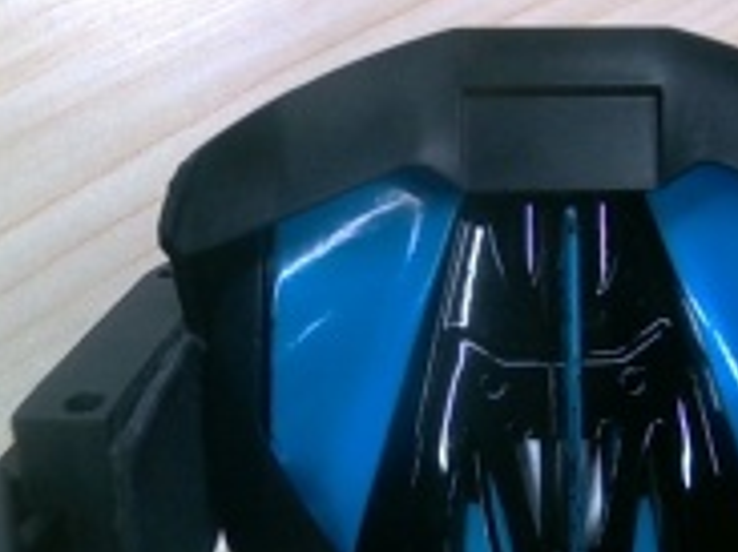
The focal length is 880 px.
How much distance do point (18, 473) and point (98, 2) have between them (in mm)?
162

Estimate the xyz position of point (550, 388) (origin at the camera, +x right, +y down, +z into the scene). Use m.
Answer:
(0.015, 0.009, 0.070)

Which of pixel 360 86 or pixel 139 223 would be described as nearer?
pixel 360 86

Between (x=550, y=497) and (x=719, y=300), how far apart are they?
21 millimetres

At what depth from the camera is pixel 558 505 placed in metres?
0.070

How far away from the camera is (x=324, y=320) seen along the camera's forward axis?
0.245ft

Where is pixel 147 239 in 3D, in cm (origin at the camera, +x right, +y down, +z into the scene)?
(-4.3, -0.7, 17.9)

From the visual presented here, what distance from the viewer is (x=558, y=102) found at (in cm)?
6.9

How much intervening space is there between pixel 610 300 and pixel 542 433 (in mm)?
12

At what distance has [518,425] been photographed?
0.231 feet

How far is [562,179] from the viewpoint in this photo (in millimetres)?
69

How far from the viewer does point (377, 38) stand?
206 millimetres

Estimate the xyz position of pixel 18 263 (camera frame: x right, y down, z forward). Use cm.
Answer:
(-6.7, -0.3, 17.6)

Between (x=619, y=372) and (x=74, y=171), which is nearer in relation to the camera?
(x=619, y=372)

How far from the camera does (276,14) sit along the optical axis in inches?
8.19

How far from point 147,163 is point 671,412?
0.142 m

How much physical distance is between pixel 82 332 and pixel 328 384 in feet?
0.352

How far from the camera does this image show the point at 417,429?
7.2cm

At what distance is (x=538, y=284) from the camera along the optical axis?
0.070 meters

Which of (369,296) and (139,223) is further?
(139,223)

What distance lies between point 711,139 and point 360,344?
0.109 feet
